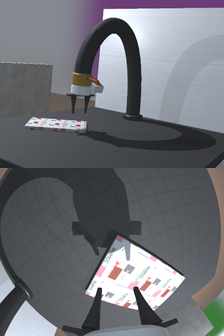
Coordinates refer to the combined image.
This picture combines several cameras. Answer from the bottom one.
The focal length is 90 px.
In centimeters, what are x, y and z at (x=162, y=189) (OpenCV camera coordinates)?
(9.1, -11.1, 11.5)

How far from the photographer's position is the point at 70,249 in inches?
5.99

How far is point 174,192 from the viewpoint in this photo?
11.5 cm

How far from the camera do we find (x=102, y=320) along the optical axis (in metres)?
0.23

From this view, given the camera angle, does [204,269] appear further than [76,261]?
Yes

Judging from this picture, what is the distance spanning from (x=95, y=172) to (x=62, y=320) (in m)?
0.47

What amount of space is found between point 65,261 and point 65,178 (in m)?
0.16

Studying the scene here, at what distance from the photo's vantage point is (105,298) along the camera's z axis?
0.18 metres

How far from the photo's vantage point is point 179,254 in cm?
15.9

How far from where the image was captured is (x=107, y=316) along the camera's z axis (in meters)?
0.23

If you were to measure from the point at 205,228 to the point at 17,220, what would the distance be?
47.6 cm

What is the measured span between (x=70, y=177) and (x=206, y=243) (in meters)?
0.35

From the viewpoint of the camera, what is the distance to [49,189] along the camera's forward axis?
0.361 feet

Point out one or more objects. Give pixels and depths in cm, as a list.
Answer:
- book [132, 272]: 15.9 cm

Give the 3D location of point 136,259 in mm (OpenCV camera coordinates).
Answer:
(41, 13, 149)

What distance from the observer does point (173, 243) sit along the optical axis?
150 mm

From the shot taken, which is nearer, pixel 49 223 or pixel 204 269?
pixel 49 223
